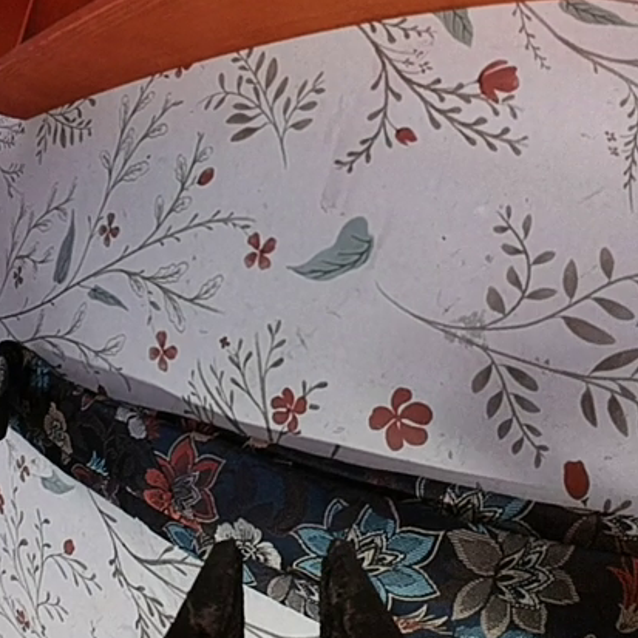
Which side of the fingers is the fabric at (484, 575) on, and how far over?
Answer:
0.046 metres to the right.
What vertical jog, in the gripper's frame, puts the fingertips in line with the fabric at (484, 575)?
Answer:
0.015 metres down.
